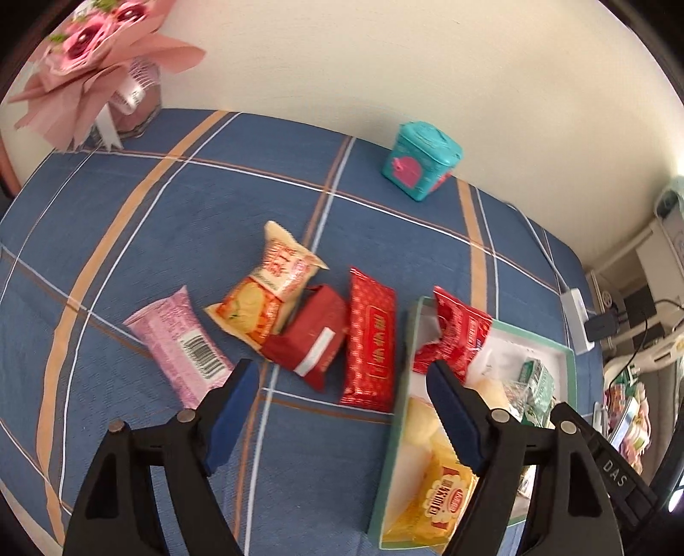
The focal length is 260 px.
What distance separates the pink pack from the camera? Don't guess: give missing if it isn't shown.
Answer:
163 mm
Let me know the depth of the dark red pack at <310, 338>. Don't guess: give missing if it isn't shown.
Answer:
197 mm
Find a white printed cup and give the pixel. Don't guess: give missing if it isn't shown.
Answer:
missing
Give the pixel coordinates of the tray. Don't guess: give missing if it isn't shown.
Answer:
<400, 385>
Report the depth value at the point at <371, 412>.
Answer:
210 mm
